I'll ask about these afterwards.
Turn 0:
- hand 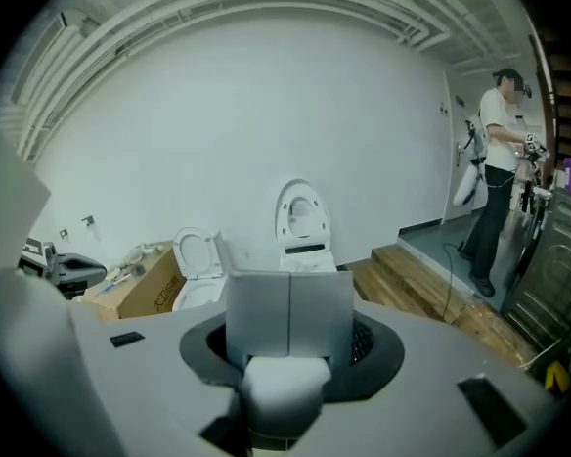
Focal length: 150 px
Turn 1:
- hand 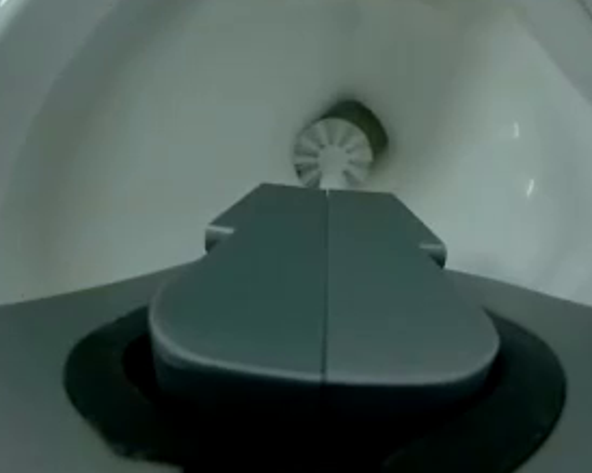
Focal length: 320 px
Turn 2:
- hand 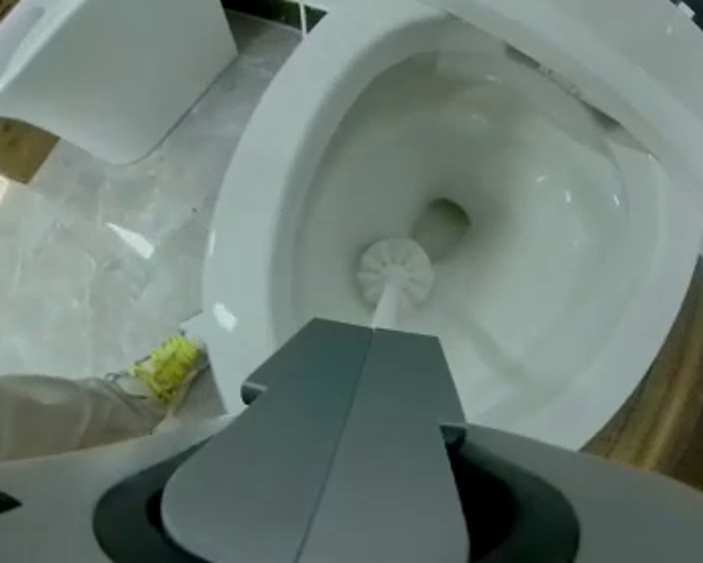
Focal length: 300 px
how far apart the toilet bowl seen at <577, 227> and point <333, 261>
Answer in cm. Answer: About 28.5 cm, straight-line.
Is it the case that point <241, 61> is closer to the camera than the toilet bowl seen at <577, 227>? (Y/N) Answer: N
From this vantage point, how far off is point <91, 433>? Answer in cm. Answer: It's roughly 28.6 cm from the lens.
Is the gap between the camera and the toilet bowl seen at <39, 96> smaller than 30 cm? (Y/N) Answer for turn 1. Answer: Y
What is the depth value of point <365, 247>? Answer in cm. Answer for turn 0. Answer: 147.5 cm.
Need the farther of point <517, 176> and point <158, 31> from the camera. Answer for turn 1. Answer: point <517, 176>
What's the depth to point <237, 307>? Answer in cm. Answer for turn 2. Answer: Its depth is about 18.9 cm.
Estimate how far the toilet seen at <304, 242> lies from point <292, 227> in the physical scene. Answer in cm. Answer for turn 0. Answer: Close to 15.5 cm.
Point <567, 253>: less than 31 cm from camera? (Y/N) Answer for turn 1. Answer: Y
